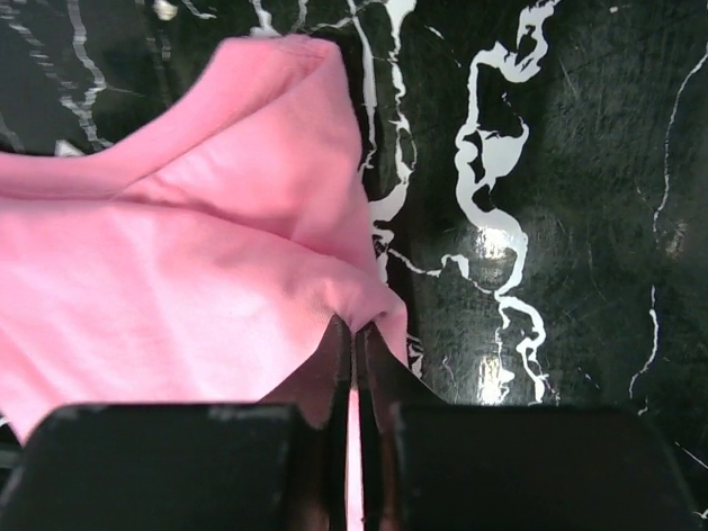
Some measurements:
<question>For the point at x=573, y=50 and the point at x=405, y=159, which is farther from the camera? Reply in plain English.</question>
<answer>The point at x=405, y=159 is deeper.</answer>
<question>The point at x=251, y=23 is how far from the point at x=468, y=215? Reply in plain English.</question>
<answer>Roughly 3.9 inches.</answer>
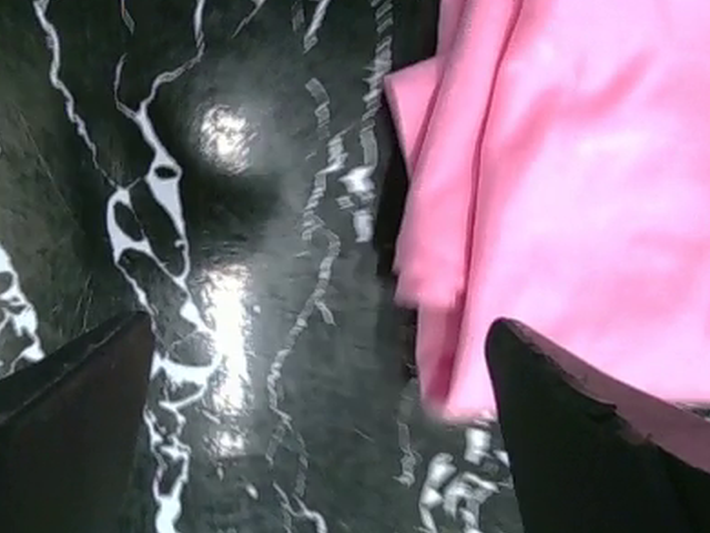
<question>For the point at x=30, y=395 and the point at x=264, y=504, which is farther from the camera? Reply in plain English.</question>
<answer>The point at x=264, y=504 is deeper.</answer>
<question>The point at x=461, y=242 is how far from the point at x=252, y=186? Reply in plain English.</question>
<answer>Roughly 2.8 inches.</answer>
